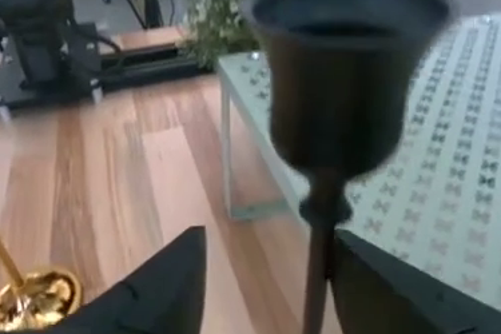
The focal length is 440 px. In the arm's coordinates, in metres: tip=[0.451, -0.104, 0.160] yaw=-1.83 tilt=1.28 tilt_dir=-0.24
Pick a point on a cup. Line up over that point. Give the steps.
Cup: pixel (346, 56)
Going straight down, the gripper lands at: (269, 245)
Error right in the picture ≈ 0.011 m
Error up in the picture ≈ -0.010 m, after correcting for the viewing angle (in raw pixels, the point is above the landing spot)
Picture right, in the arm's axes = (cos(yaw), sin(yaw)) = (cos(-1.83), sin(-1.83)) = (-0.256, -0.967)
Picture up, in the arm's axes = (-sin(yaw), cos(yaw)) = (0.967, -0.256)
Move = error right × picture right + error up × picture up = 0.011 × (-0.256, -0.967) + (-0.010) × (0.967, -0.256) = (-0.012, -0.008) m
Goal = tip + move = (0.451, -0.104) + (-0.012, -0.008) = (0.439, -0.112) m
Distance to move = √((-0.012)² + (-0.008)²) = 0.014 m
Lined up already (within 0.02 m)? 0.014 < 0.02, so yes
